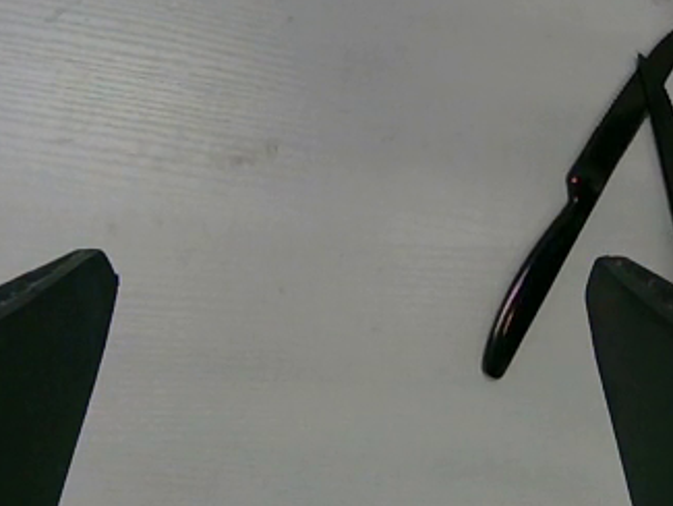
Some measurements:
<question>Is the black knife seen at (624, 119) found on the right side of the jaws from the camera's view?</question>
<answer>Yes</answer>
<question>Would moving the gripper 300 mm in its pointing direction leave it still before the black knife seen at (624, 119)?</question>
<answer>No</answer>
